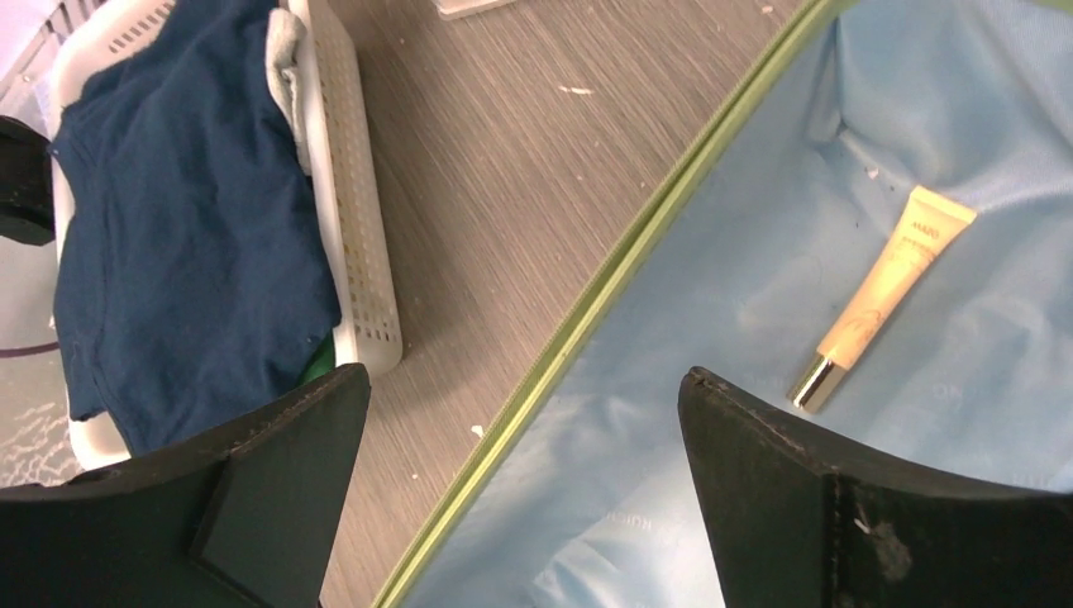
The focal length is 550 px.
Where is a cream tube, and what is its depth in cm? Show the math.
Location: (936, 218)
Opposite edges: (788, 395), (948, 199)
Span in pixels = √((948 - 788)² + (395 - 199)²) = 253 px
Actual span ≈ 12.4 cm
Distance = focal length · actual span / span in pixels = 550 · 12.4 / 253 = 27.0 cm
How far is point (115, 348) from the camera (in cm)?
33.1
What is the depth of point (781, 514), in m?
0.089
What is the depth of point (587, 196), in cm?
35.9
